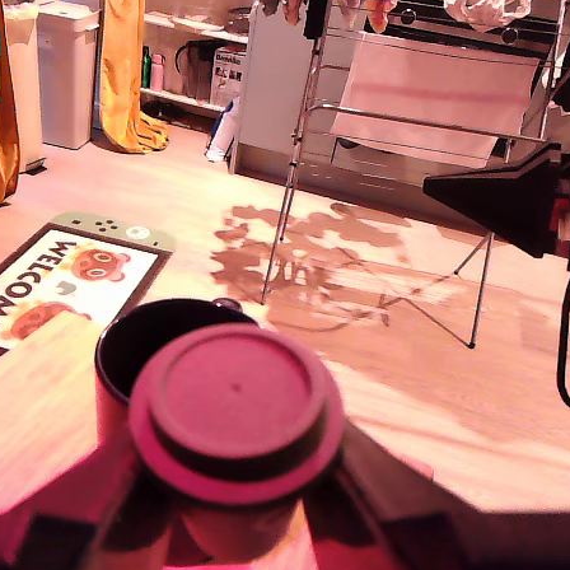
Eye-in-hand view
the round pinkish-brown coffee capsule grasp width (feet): 0.1
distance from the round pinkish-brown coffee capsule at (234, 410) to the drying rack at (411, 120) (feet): 5.3
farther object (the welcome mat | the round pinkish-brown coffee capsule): welcome mat
